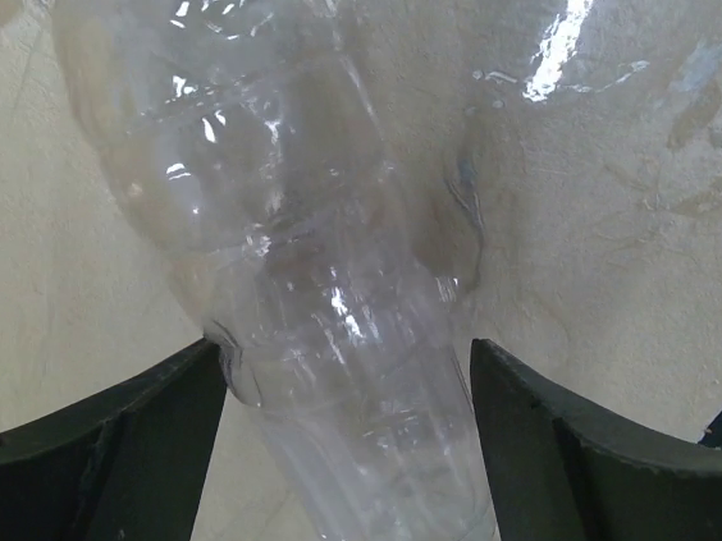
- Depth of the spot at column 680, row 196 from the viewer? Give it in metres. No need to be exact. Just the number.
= 0.15
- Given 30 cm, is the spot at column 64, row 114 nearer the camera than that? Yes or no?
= yes
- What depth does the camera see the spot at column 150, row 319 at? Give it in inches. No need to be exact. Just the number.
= 7
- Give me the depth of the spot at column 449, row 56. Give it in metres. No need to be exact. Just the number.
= 0.14
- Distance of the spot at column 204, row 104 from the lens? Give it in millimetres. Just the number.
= 140
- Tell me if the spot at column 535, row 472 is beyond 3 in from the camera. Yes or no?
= yes
